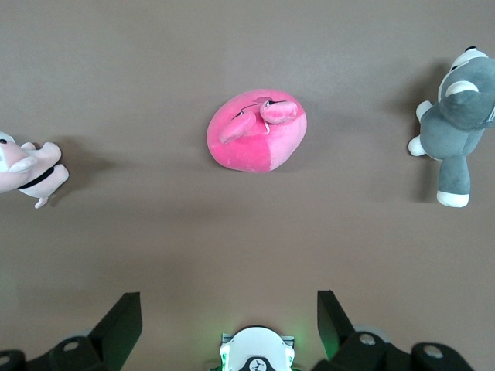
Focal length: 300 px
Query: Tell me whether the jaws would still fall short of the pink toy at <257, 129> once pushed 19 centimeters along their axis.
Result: yes
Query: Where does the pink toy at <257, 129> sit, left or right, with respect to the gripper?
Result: right
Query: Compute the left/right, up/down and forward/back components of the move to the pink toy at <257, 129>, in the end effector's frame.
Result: 2.6 centimeters right; 11.4 centimeters up; 33.2 centimeters forward
